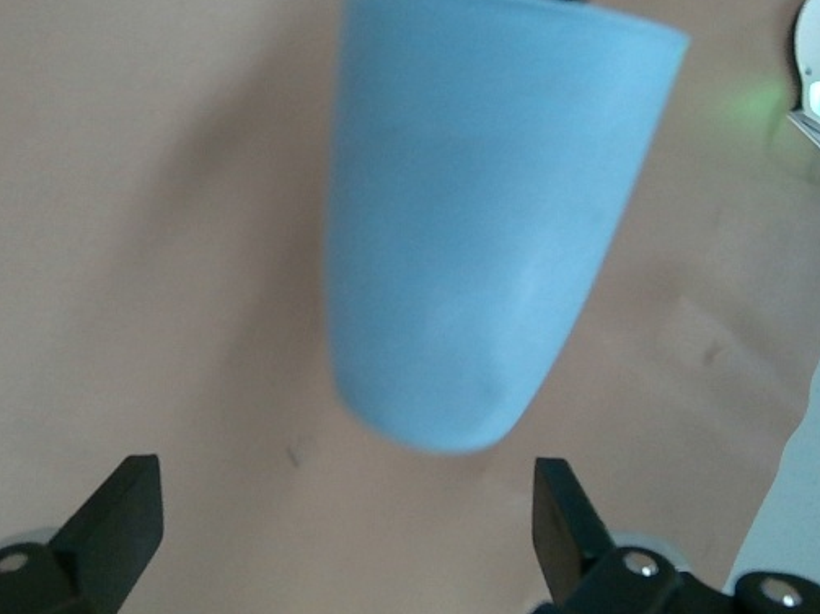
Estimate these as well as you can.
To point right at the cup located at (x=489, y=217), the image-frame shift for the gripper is up.
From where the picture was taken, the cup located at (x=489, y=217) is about 15.4 cm away.
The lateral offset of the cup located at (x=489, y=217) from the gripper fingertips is 3.5 cm to the right.
